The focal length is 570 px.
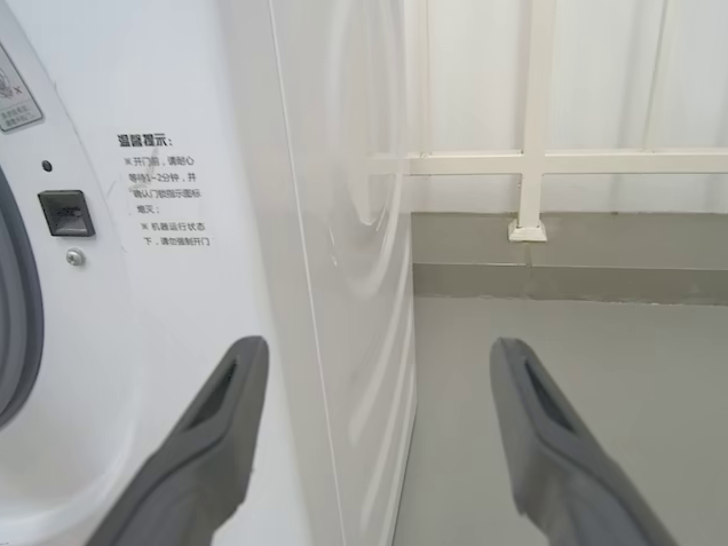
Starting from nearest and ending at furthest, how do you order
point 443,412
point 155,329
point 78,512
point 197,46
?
point 197,46
point 155,329
point 78,512
point 443,412

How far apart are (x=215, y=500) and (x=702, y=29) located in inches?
50.23

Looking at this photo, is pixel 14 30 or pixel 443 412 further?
pixel 443 412

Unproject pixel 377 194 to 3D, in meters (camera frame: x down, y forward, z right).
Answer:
(-0.064, 0.468, 0.010)

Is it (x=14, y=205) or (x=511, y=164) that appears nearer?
(x=14, y=205)

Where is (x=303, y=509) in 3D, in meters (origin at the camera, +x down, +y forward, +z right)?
(0.126, 0.288, -0.032)

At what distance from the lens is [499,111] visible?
119.2cm

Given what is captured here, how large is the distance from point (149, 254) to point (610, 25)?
44.73 inches

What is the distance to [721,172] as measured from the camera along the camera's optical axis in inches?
42.21

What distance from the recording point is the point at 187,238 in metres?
0.23

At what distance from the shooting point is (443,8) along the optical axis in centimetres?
114.4

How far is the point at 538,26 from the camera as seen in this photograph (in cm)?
100.2

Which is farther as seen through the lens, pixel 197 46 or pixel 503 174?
pixel 503 174

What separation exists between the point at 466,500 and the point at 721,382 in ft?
1.49

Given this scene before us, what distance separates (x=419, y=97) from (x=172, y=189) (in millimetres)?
1051

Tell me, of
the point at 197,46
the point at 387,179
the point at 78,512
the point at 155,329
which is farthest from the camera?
the point at 387,179

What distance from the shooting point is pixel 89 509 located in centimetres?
32.2

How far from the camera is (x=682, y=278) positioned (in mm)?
1012

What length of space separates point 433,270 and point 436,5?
0.53 meters

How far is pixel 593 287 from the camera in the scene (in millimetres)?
1055

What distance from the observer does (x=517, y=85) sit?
1.16 metres

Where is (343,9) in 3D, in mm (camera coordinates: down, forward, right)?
(-155, 341, -12)

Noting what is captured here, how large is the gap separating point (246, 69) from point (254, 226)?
2.26 inches
